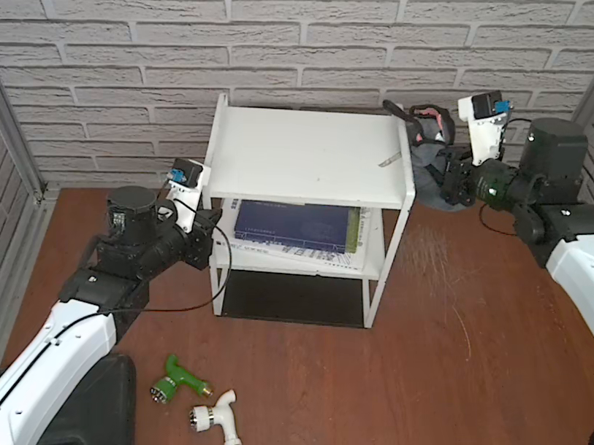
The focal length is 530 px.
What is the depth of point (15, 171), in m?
1.178
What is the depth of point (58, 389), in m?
0.493
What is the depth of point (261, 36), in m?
0.977
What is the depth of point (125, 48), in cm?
99.8
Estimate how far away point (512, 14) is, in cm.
94.6
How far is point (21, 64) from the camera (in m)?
1.023
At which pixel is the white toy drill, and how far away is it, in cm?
(202, 418), 85.9 cm
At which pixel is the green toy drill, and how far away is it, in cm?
(176, 375), 92.3 cm
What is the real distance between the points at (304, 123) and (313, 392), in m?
0.460
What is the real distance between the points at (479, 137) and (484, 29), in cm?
38.4
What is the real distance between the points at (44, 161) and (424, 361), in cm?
92.5
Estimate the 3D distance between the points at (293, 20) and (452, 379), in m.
0.701
